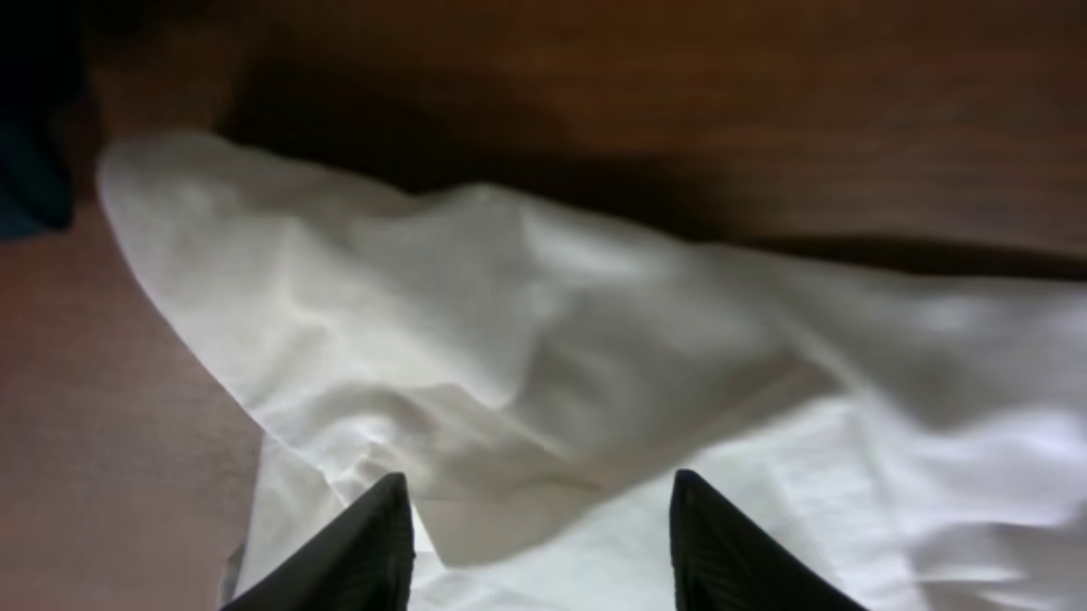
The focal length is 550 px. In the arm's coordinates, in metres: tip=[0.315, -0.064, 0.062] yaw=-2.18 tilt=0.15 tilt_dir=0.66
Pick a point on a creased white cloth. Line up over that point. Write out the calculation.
Creased white cloth: pixel (473, 338)
Where the gripper would land: (571, 360)
Error right in the picture: about -0.021 m
Error up in the picture: about 0.011 m
Picture right, in the arm's axes = (cos(yaw), sin(yaw)) = (cos(-2.18), sin(-2.18)) = (-0.572, -0.820)
Picture up, in the arm's axes = (-sin(yaw), cos(yaw)) = (0.820, -0.572)
Move = error right * picture right + error up * picture up = -0.021 * (-0.572, -0.820) + 0.011 * (0.820, -0.572) = (0.021, 0.011) m
New position = tip + move = (0.315, -0.064) + (0.021, 0.011) = (0.336, -0.053) m
Length of the move = sqrt(0.021^2 + 0.011^2) = 0.024 m
Lined up already (within 0.02 m)? 0.024 >= 0.02, so no
